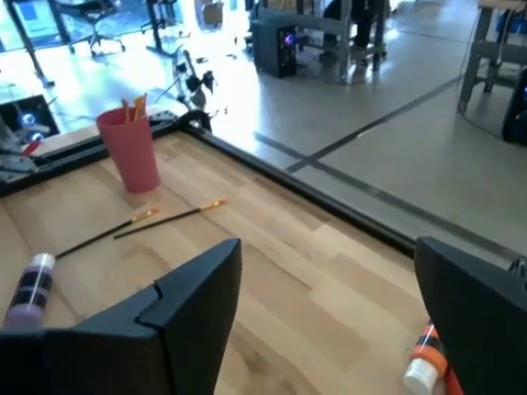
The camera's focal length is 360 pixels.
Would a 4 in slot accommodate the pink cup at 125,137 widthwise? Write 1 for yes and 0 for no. 1
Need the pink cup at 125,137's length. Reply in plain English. End to end, the pink cup at 125,137 spans about 5.5 in.
